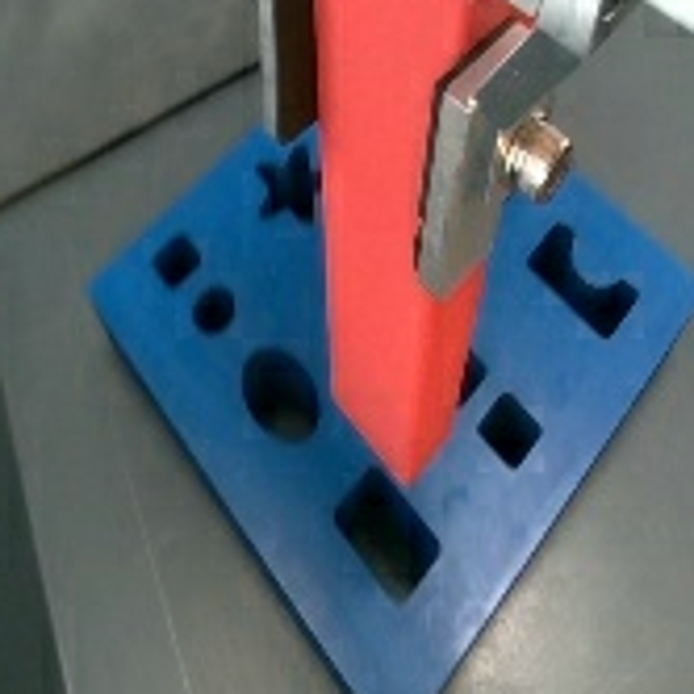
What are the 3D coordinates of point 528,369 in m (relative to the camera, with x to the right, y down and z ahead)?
(0.087, 0.008, 0.318)

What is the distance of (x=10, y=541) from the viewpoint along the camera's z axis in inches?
12.84

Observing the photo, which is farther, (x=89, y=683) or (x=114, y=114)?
(x=114, y=114)

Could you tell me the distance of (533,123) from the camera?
0.120 metres

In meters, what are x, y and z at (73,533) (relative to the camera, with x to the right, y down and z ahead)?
(-0.145, 0.074, 0.345)

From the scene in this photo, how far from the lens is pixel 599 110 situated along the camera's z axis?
0.447m

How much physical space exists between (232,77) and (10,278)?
0.183 meters

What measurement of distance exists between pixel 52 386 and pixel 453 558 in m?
0.241

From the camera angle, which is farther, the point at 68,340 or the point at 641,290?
the point at 68,340

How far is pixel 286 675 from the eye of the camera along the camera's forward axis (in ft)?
1.040

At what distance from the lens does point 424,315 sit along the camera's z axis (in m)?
0.168

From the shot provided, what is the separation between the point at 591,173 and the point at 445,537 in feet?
0.764

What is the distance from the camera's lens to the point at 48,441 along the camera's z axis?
0.364 metres

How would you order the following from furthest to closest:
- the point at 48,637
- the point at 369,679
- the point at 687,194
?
the point at 687,194 > the point at 48,637 > the point at 369,679

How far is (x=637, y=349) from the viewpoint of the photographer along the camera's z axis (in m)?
0.321

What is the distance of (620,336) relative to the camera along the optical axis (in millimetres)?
324

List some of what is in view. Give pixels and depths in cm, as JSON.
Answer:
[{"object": "blue board", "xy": [579, 403], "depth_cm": 31.2}]

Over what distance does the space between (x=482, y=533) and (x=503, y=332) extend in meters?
0.078
